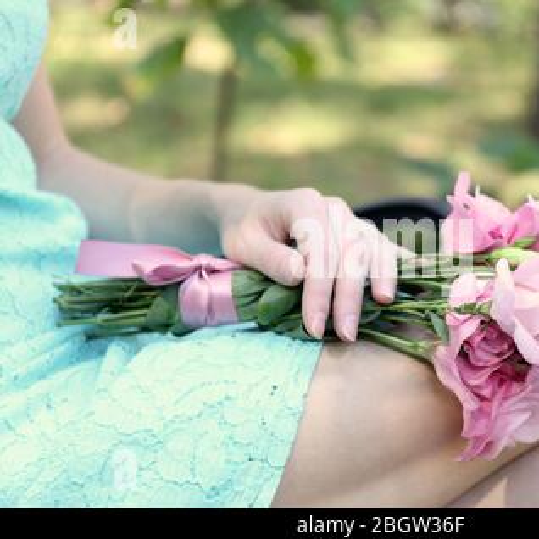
For the surface at (50, 141) and the pink ribbon, whose distance to the camera is larger?
Options: the surface at (50, 141) | the pink ribbon
the surface at (50, 141)
how far is it the pink ribbon @ (168, 270) to the bouquet of flowers @ (431, 316)
Options: 215 millimetres | 23 millimetres | 49 millimetres | 102 millimetres
215 millimetres
Quick one: depth of the bouquet of flowers?
Options: 2094 millimetres | 3927 millimetres | 1117 millimetres
1117 millimetres
what is distance of the surface at (365, 319) to the camera
Options: 1611 millimetres | 584 millimetres | 819 millimetres | 1149 millimetres
1149 millimetres
How far into the scene is the surface at (80, 436), counting from the camera?
Options: 1104 millimetres | 705 millimetres | 450 millimetres
1104 millimetres
Estimate the camera's range to the surface at (207, 405).
Options: 744 millimetres | 1104 millimetres
1104 millimetres
Say how far the surface at (50, 141) is from the surface at (207, 405).
Options: 753 millimetres | 398 millimetres
398 millimetres
